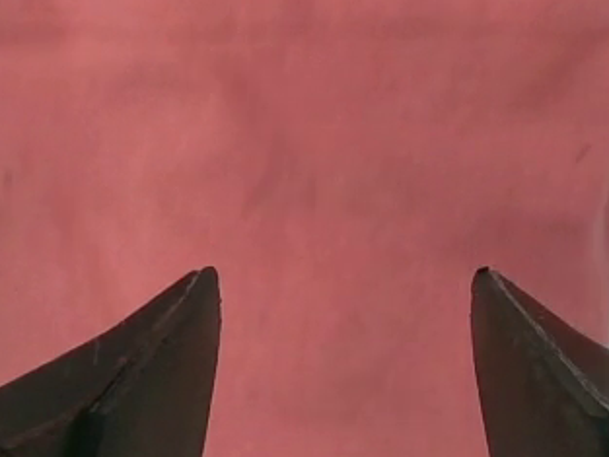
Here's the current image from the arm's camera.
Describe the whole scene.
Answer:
A soft-looking red surface, probably fabric, fills nearly the whole view and is out of focus, with faint darker marks and creases. Two dark gripper fingers reach in from the lower left and lower right, with a gap between them. There is a small pale patch at the right edge, too cut off to identify.
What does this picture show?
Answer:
It shows a close, blurry view of a reddish, fabric-like surface, with two dark gripper fingers at the lower corners.
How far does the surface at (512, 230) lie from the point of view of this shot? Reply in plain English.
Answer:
The depth is 0.216 m.
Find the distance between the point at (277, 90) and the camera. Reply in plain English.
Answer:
About 0.233 m.
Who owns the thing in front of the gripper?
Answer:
The photo can't tell me that.
